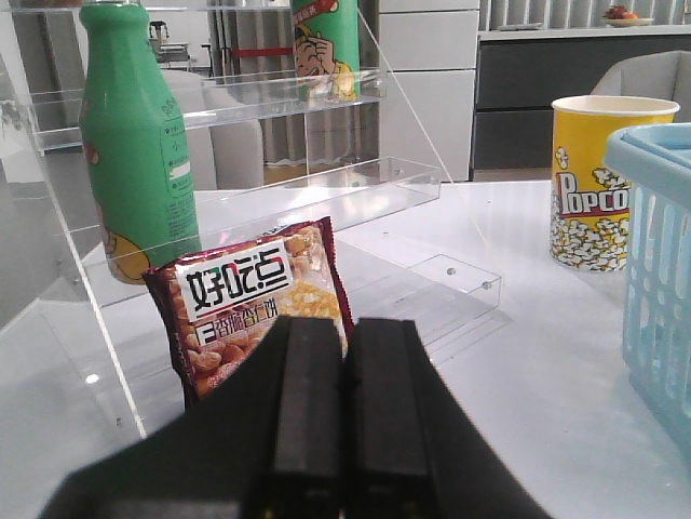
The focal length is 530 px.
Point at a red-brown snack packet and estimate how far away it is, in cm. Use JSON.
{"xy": [219, 297], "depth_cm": 34.9}
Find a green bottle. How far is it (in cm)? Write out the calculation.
Location: (131, 118)
Endpoints: (83, 147), (183, 131)
Size in the image = √((183 - 83)² + (147 - 131)²) = 101 px
Real size ≈ 6.3 cm
Depth = focal length · real size / size in the image = 530 · 6.3 / 101 = 33.1 cm
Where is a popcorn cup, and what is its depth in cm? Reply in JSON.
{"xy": [588, 231], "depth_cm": 57.0}
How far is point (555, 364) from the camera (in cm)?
43.4
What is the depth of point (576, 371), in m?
0.426
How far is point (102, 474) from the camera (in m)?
0.063
